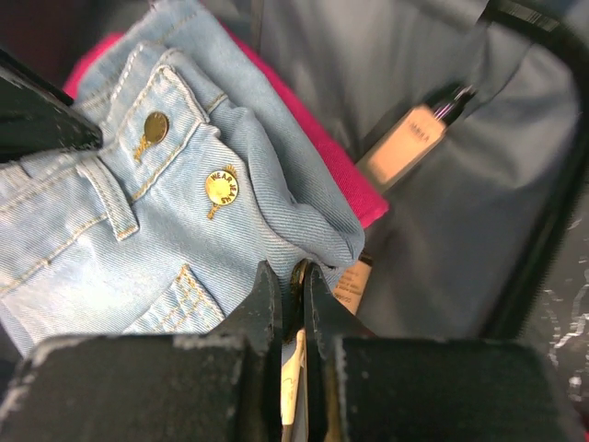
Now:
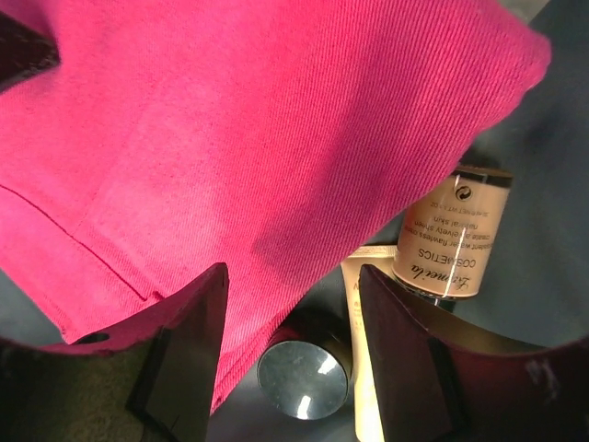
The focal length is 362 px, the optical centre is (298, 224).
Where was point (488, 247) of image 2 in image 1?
[359, 294]
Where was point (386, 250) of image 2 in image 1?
hidden
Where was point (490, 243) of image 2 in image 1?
[360, 292]
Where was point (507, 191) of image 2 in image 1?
[371, 267]
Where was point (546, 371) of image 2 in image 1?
on the gripper
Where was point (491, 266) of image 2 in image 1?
[360, 306]
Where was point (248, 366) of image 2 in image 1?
hidden
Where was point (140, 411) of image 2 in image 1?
on the gripper
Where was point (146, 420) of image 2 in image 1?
on the gripper
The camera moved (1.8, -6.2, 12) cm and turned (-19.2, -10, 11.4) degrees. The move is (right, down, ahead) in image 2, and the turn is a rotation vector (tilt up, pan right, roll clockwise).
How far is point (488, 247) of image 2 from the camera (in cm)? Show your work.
Same point in image 1: (359, 294)
Lens distortion: small
Corrected for the turn = (359, 294) rotated by (19.2, 10, -11.4) degrees = (428, 152)
Shift in y = 152 - 247 = -95 px
Pixels from centre = 152 - 224 = -72 px
Depth = (focal length * move down - pixels from centre * move ahead) / shift = (362 * (-6.2) - (-72) * 12) / (-95) = (-2244.4 - (-864)) / (-95) = -1380.4 / (-95) = 14.5 cm
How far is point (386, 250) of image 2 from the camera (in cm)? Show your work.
Same point in image 1: hidden, so can't triangulate
Estimated depth ~ 16.3 cm
